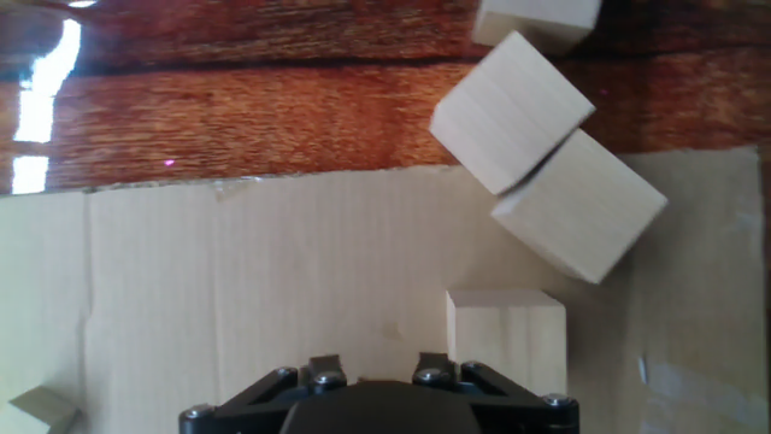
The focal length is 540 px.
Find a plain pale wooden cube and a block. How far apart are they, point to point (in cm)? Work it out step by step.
Plain pale wooden cube: at (555, 23), depth: about 29.7 cm
Block: at (580, 212), depth: about 29.0 cm
Gap in the image plane: about 10.3 cm
Depth gap = 29.7 - 29.0 = 0.7 cm
Total distance = sqrt(gap in the image plane^2 + depth gap^2) = sqrt(10.3^2 + 0.7^2) = 10.3 cm
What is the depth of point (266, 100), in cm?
35.7
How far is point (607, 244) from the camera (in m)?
0.29
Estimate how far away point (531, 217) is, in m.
0.29
